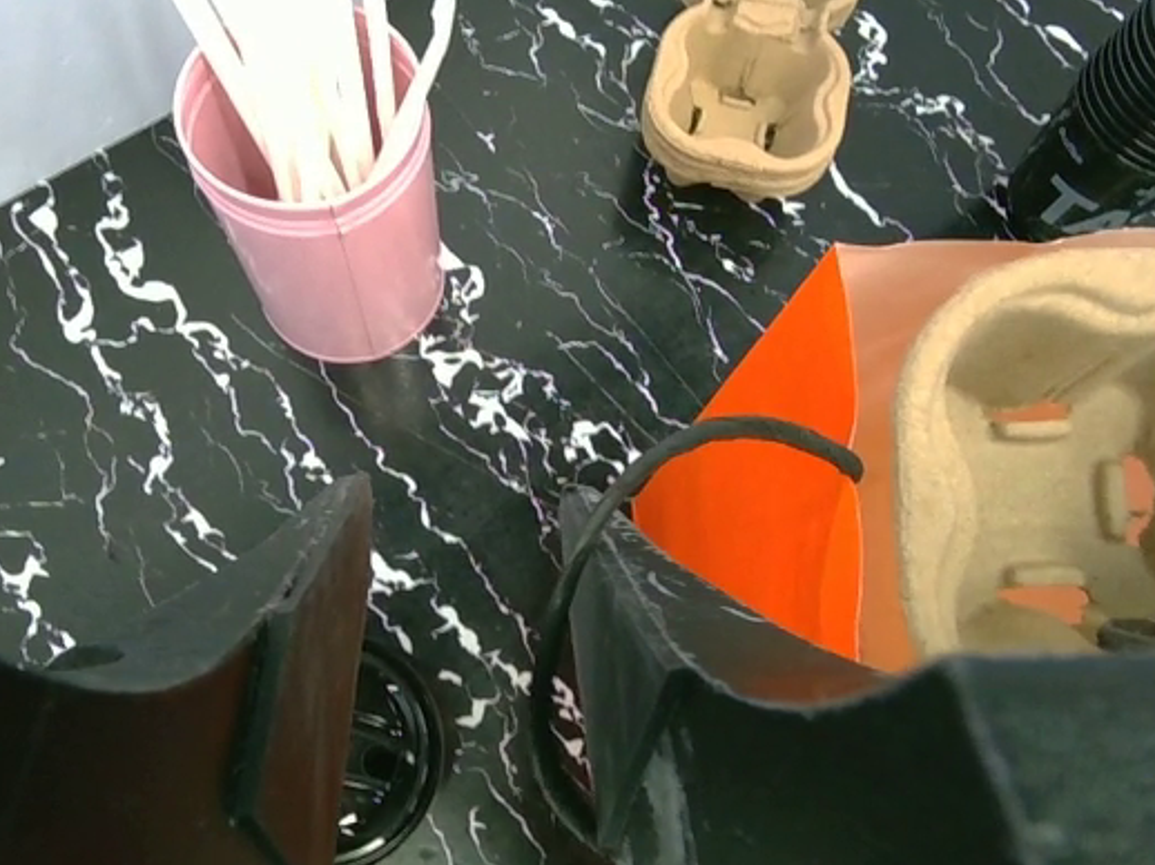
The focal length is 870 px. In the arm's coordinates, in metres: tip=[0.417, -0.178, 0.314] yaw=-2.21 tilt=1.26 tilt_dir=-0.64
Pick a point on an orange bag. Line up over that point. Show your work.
Orange bag: pixel (759, 518)
Where the gripper would land: (475, 671)
Error right in the image ≈ 0.074 m
Error up in the image ≈ 0.019 m
Image right, in the arm's axes = (cos(yaw), sin(yaw)) = (cos(-2.21), sin(-2.21)) = (-0.597, -0.803)
Image up, in the arm's axes = (-sin(yaw), cos(yaw)) = (0.803, -0.597)
Move = error right * image right + error up * image up = 0.074 * (-0.597, -0.803) + 0.019 * (0.803, -0.597) = (-0.029, -0.071) m
New position = tip + move = (0.417, -0.178) + (-0.029, -0.071) = (0.388, -0.249) m
Length of the move = sqrt((-0.029)^2 + (-0.071)^2) = 0.077 m
Lined up before moving (within 0.02 m)? 0.077 >= 0.02, so no
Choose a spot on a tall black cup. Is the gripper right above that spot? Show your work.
Tall black cup: pixel (1111, 152)
Where the gripper would land: (475, 671)
Error right in the image ≈ 0.311 m
Error up in the image ≈ 0.237 m
Image right, in the arm's axes = (cos(yaw), sin(yaw)) = (cos(-2.21), sin(-2.21)) = (-0.597, -0.803)
Image up, in the arm's axes = (-sin(yaw), cos(yaw)) = (0.803, -0.597)
Move = error right * image right + error up * image up = 0.311 * (-0.597, -0.803) + 0.237 * (0.803, -0.597) = (0.005, -0.391) m
New position = tip + move = (0.417, -0.178) + (0.005, -0.391) = (0.422, -0.569) m
Length of the move = sqrt(0.005^2 + (-0.391)^2) = 0.391 m
Lined up (within 0.02 m)? 0.391 >= 0.02, so no
